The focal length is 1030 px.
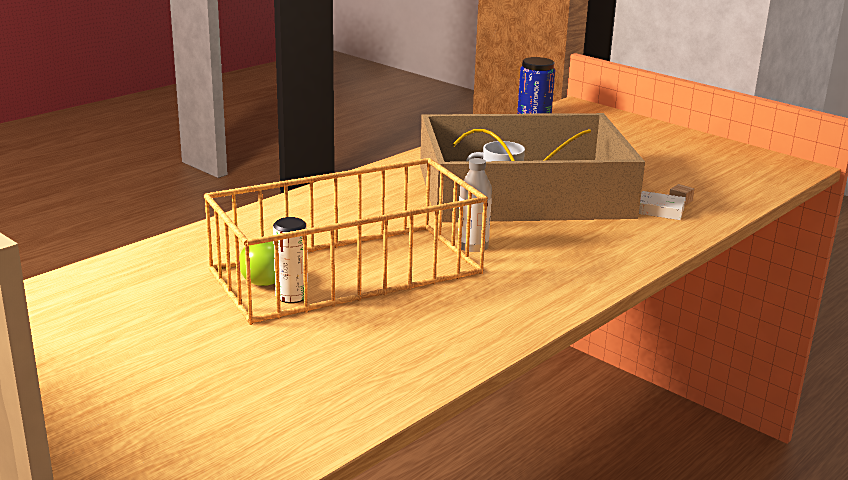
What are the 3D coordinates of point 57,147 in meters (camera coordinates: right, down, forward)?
(-1.575, -0.397, 4.437)

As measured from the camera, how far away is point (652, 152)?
2387 millimetres

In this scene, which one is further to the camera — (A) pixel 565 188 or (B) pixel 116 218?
(B) pixel 116 218

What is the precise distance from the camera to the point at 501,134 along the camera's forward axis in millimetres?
2235

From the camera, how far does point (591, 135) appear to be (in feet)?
7.410

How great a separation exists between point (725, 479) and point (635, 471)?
215 millimetres

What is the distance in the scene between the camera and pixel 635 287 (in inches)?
69.50

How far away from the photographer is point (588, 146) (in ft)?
7.444

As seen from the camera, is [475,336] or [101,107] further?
[101,107]

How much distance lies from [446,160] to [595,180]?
1.267 ft

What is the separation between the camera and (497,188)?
197.3 centimetres

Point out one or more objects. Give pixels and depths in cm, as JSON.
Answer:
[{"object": "bottle", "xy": [476, 210], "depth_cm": 184.0}, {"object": "jar", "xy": [536, 86], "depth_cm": 252.4}]

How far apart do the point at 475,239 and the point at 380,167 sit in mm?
215

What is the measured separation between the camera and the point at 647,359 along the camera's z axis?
2858 millimetres

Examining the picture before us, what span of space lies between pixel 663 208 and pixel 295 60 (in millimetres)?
2091

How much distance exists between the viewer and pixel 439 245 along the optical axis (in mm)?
1896

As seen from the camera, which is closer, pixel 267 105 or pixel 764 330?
pixel 764 330

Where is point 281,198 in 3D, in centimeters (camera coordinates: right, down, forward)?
(-28.7, -8.3, 207.7)
